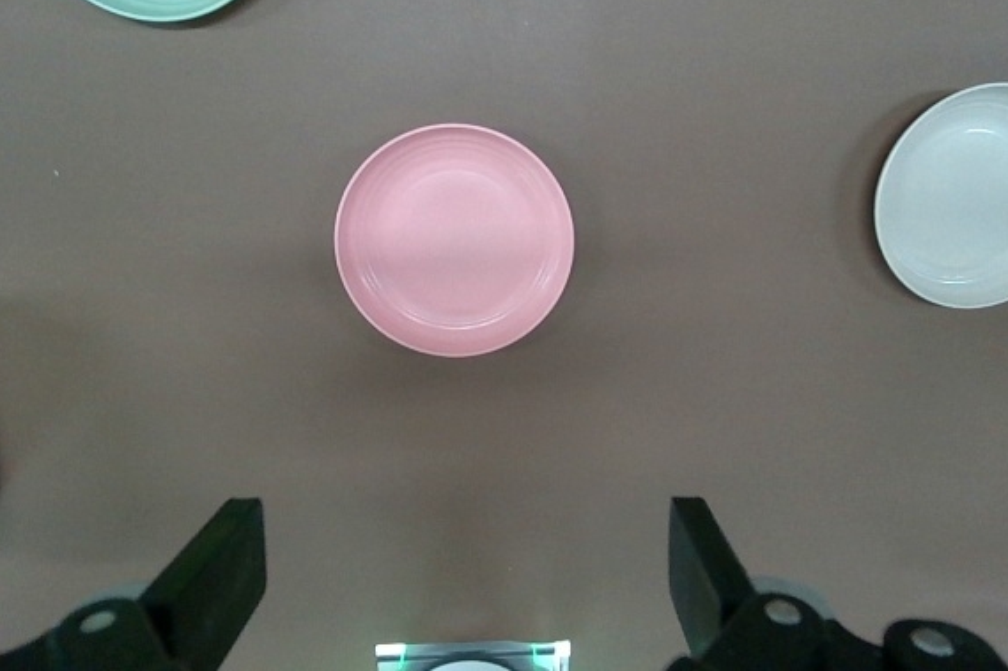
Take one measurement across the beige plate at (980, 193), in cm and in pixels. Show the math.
True size: about 19.5 cm
Edges: (972, 87), (972, 308)
Apparent size = 308 - 87 = 221 px
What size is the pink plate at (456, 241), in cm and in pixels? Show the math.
True size: about 19.8 cm
Edges: (333, 240), (573, 240)
Apparent size = 573 - 333 = 240 px
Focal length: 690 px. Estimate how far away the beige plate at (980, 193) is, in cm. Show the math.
Depth = focal length * true size / apparent size = 690 * 19.5 / 221 = 60.9 cm
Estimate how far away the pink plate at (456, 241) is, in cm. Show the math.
Depth = focal length * true size / apparent size = 690 * 19.8 / 240 = 56.9 cm
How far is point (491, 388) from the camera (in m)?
0.625
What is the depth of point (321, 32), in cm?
54.8
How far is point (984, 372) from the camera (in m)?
0.646
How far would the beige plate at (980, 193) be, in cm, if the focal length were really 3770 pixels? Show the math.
Depth = focal length * true size / apparent size = 3770 * 19.5 / 221 = 332.6 cm
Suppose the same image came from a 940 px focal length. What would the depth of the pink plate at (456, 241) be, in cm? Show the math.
Depth = focal length * true size / apparent size = 940 * 19.8 / 240 = 77.5 cm
